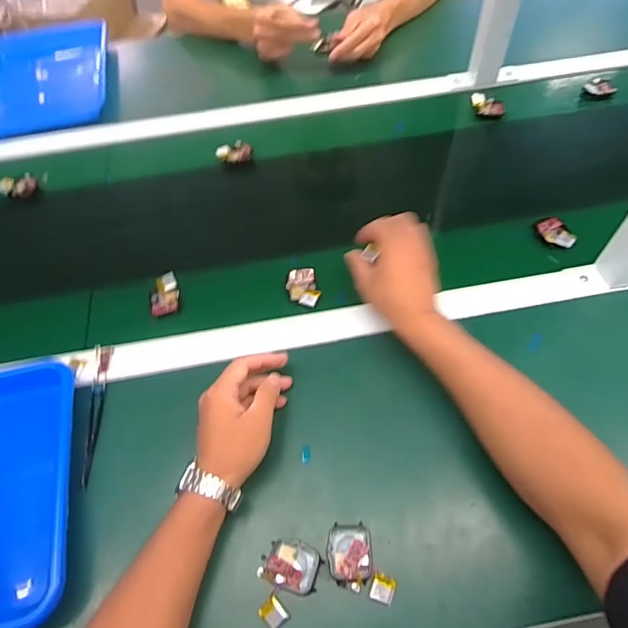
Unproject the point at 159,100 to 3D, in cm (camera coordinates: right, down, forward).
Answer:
(-29.0, -40.1, 87.2)

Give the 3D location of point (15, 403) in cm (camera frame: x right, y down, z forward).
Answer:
(-31.5, 9.4, 49.0)

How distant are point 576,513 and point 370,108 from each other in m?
0.653

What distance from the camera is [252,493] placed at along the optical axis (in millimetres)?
444

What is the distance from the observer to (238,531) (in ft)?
1.387

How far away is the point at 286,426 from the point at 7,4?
93.19 inches

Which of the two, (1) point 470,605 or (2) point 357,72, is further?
(2) point 357,72

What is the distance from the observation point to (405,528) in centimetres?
42.5

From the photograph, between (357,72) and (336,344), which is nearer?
(336,344)

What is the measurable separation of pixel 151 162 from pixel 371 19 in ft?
1.440

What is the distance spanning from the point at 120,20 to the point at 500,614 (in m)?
2.567

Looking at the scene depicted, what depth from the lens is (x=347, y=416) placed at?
1.603 ft

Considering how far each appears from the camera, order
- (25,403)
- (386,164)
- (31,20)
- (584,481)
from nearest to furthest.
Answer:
(584,481), (25,403), (386,164), (31,20)

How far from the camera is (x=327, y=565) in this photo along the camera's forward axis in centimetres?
40.9

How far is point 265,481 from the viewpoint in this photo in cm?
45.2

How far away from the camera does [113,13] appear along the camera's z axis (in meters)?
2.044

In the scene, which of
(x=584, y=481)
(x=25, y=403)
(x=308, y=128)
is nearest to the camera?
(x=584, y=481)

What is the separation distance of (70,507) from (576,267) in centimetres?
60.8

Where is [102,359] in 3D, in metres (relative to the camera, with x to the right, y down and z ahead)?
(-0.241, 0.052, 0.527)

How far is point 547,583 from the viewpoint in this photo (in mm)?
375

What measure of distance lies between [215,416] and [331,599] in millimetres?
186

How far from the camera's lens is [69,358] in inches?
20.83
